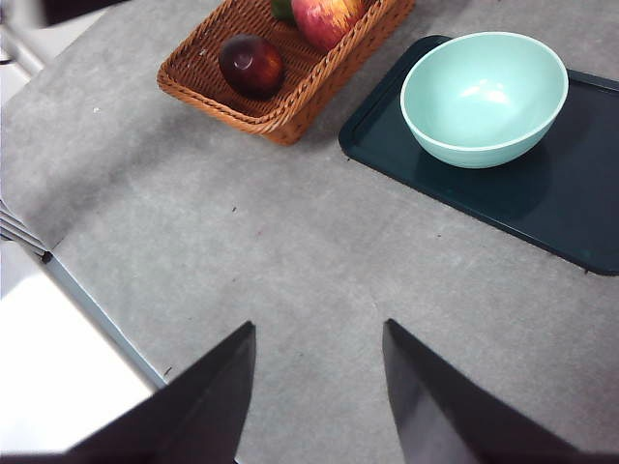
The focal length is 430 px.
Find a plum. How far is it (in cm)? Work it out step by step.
Location: (251, 65)
Edges: (218, 55), (283, 77)
Span in the image = √((283 − 218)² + (77 − 55)²) = 69 px
Actual span ≈ 7.0 cm
Depth = focal length × actual span ÷ span in the image = 430 × 7.0 ÷ 69 = 43.6 cm
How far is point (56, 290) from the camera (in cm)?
45.0
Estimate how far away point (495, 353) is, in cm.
29.7
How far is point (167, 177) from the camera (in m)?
0.481
